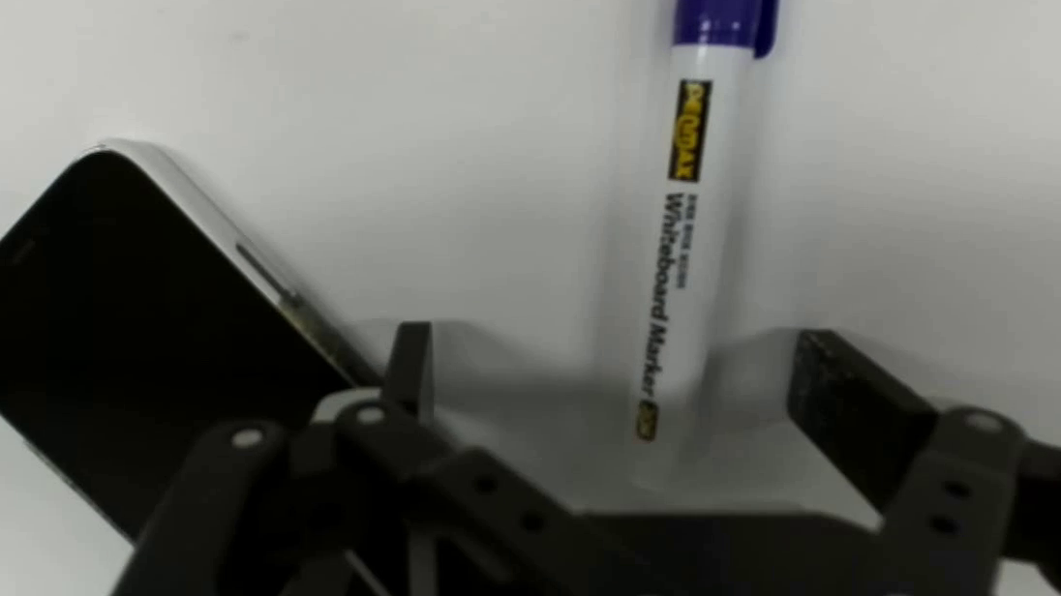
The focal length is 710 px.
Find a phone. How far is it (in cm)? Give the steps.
Pixel: (142, 332)
Opposite edges: (39, 455), (252, 243)
Apparent size = sqrt((252 - 39)^2 + (455 - 243)^2) = 301 px
Physical size ≈ 7.3 cm
Distance = focal length * physical size / apparent size = 710 * 7.3 / 301 = 17.2 cm
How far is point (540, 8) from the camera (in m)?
0.147
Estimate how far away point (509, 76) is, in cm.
15.0
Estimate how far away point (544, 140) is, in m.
0.153
